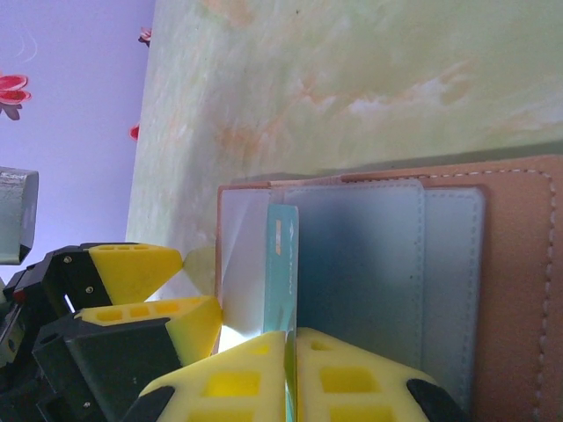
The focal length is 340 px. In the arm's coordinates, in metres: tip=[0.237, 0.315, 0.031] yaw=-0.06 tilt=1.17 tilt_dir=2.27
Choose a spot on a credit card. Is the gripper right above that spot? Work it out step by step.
Credit card: at (281, 263)
Where the gripper would land: (347, 341)
Error right in the image ≈ -0.013 m
Error up in the image ≈ 0.025 m
Image right, in the arm's axes = (cos(yaw), sin(yaw)) = (cos(-0.06), sin(-0.06)) = (0.998, -0.060)
Image up, in the arm's axes = (-sin(yaw), cos(yaw)) = (0.060, 0.998)
Move = error right × image right + error up × image up = -0.013 × (0.998, -0.060) + 0.025 × (0.060, 0.998) = (-0.011, 0.026) m
New position = tip + move = (0.237, 0.315) + (-0.011, 0.026) = (0.226, 0.341) m
Length of the move = √((-0.011)² + 0.026²) = 0.028 m
Lined up (within 0.02 m)? 0.028 ≥ 0.02, so no
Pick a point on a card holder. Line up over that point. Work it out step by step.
Card holder: at (518, 281)
Where the gripper would land: (347, 341)
Error right in the image ≈ 0.051 m
Error up in the image ≈ 0.013 m
Image right, in the arm's axes = (cos(yaw), sin(yaw)) = (cos(-0.06), sin(-0.06)) = (0.998, -0.060)
Image up, in the arm's axes = (-sin(yaw), cos(yaw)) = (0.060, 0.998)
Move = error right × image right + error up × image up = 0.051 × (0.998, -0.060) + 0.013 × (0.060, 0.998) = (0.052, 0.010) m
New position = tip + move = (0.237, 0.315) + (0.052, 0.010) = (0.289, 0.325) m
Length of the move = √(0.052² + 0.010²) = 0.053 m
Lined up already (within 0.02 m)? 0.053 ≥ 0.02, so no
